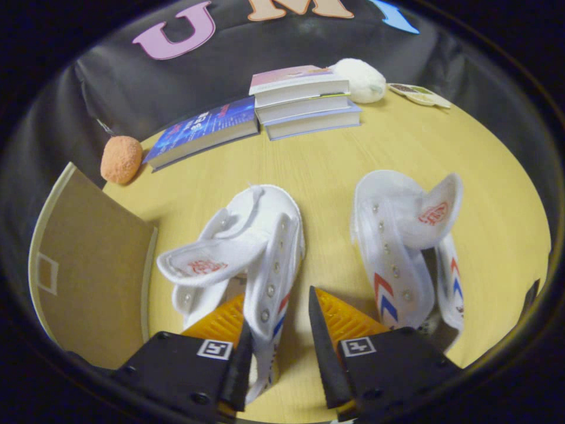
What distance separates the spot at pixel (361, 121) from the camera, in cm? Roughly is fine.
31

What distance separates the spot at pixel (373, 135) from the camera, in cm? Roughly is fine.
28

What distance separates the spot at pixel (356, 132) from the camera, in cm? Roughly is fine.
29

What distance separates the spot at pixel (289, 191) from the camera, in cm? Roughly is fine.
24

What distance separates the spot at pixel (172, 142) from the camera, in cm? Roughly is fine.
35

